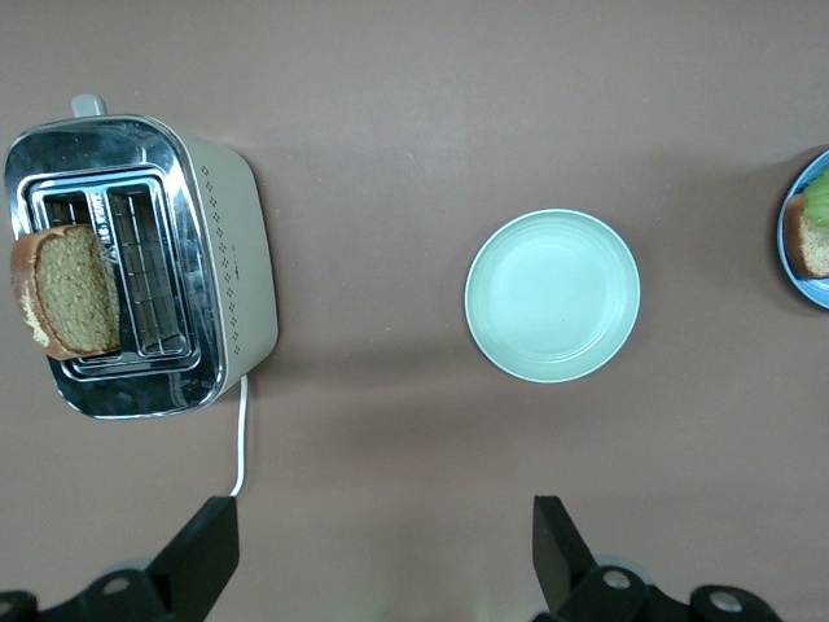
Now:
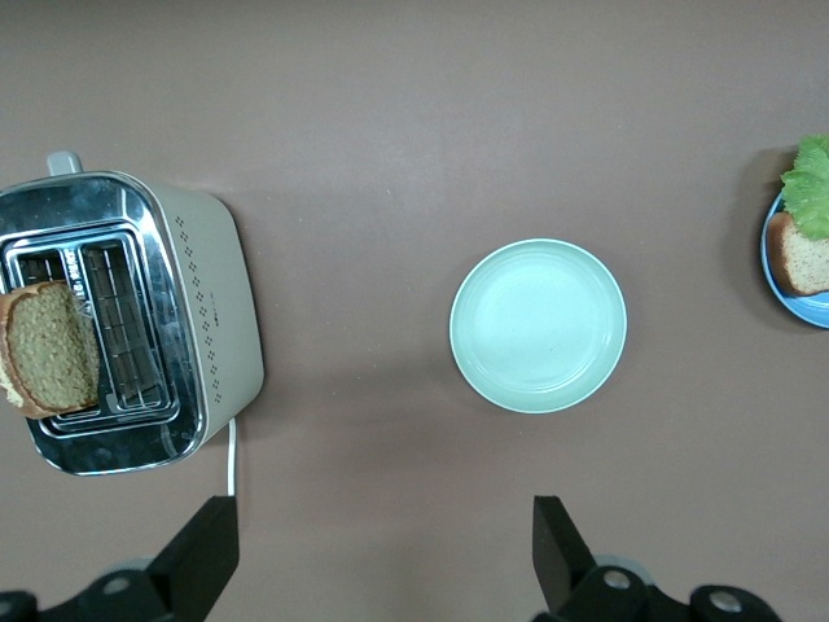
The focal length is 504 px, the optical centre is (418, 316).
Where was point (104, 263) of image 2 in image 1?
[128, 209]
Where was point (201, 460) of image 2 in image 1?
[215, 413]
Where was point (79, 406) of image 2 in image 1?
[101, 350]
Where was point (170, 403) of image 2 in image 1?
[191, 352]
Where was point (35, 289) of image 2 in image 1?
[61, 231]
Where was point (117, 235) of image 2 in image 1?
[144, 180]
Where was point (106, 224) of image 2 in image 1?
[134, 169]
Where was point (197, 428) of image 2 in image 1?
[217, 378]
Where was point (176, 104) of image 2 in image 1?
[199, 55]
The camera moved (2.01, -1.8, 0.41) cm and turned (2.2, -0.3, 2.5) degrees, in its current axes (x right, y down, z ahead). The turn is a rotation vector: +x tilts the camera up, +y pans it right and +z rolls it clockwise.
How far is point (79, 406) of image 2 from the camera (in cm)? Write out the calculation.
Match in image 1: (101, 350)
Lens distortion: small
Corrected for the turn = (101, 350) rotated by (-2.2, 0.3, -2.5) degrees = (106, 383)
Parallax in x = 106 - 79 = 27 px
Pixels from centre = 106 - 418 = -312 px
Depth = (focal length * move right - pixels from centre * move ahead) / parallax = (504 * 2.01 - (-312) * 0.41) / 27 = (1013.04 - (-127.92)) / 27 = 1140.96 / 27 = 42.3 cm
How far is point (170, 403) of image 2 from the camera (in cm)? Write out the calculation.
Match in image 1: (191, 352)
Lens distortion: small
Corrected for the turn = (191, 352) rotated by (-2.2, 0.3, -2.5) degrees = (196, 381)
Parallax in x = 196 - 170 = 26 px
Pixels from centre = 196 - 418 = -222 px
Depth = (focal length * move right - pixels from centre * move ahead) / parallax = (504 * 2.01 - (-222) * 0.41) / 26 = (1013.04 - (-91.02)) / 26 = 1104.06 / 26 = 42.5 cm
